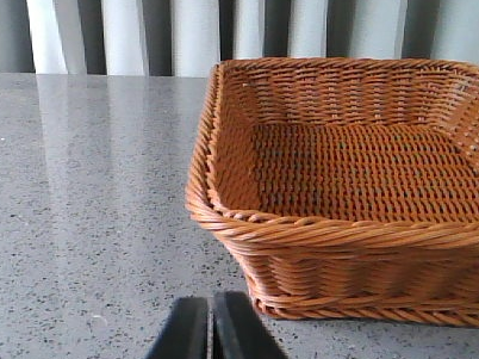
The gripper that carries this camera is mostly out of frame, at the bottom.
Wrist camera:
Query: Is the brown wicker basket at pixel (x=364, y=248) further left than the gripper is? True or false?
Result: False
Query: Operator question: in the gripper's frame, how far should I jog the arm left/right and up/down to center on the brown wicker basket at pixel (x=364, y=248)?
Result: Right by 0.064 m, down by 0.042 m
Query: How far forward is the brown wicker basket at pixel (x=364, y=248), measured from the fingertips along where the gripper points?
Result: 0.131 m
